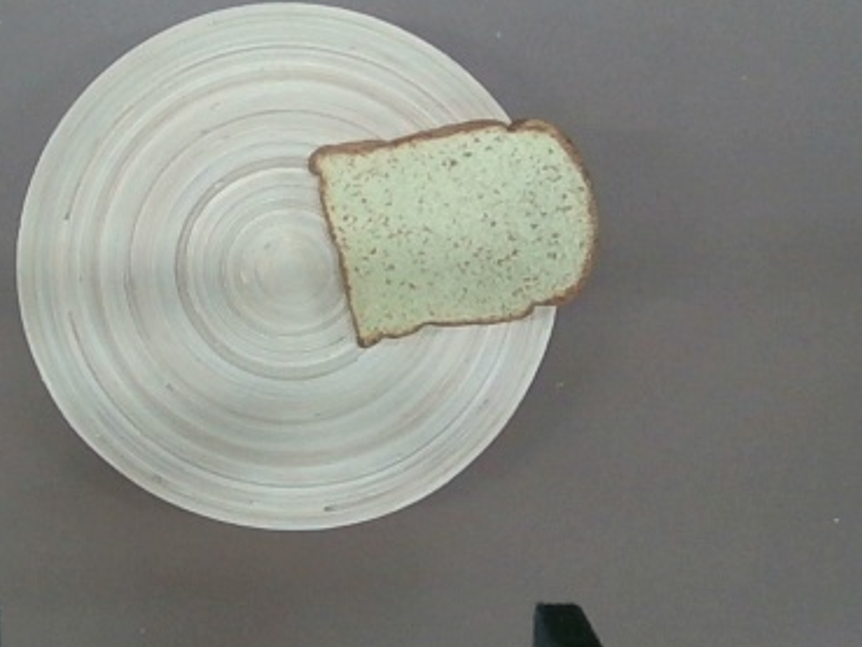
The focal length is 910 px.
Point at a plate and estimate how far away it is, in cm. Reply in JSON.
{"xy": [171, 283], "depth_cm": 52.5}
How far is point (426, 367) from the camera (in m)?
0.532
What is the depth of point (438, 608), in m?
0.586
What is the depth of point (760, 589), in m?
0.590
